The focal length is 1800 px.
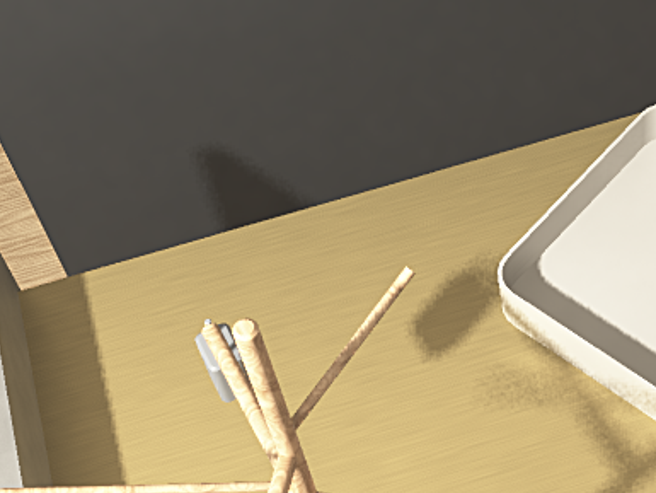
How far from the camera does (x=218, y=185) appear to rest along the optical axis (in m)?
1.968

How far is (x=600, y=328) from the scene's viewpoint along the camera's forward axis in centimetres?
142.9

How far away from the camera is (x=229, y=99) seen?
1.863 metres

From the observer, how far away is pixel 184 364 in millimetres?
1475

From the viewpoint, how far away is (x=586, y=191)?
4.862ft

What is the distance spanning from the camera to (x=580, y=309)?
56.78 inches

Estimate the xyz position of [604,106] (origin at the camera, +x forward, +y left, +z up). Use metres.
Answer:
(2.018, -0.311, 0.158)

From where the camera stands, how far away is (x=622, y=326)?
1427 mm

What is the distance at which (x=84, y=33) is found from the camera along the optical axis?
5.710ft

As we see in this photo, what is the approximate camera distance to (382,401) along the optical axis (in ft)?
4.679
